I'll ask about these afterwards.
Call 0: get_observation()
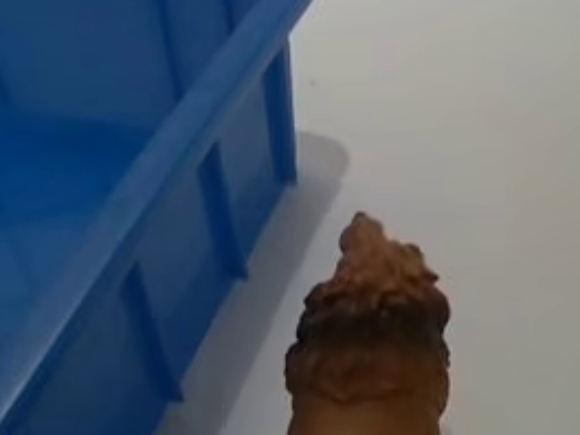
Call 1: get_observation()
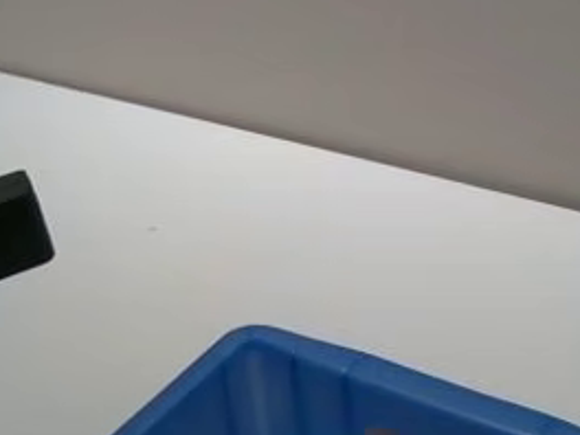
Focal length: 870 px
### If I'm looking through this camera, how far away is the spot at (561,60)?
50.0 cm

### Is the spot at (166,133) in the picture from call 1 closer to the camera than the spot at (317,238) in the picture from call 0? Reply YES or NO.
NO

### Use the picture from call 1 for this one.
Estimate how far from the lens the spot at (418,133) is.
58.2 cm

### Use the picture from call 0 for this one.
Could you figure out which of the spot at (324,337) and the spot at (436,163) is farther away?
The spot at (436,163)

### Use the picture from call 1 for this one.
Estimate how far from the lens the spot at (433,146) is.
58.0 cm

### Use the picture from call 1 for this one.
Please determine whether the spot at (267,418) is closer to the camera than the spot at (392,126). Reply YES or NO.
YES

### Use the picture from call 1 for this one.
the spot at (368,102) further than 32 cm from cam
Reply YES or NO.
YES

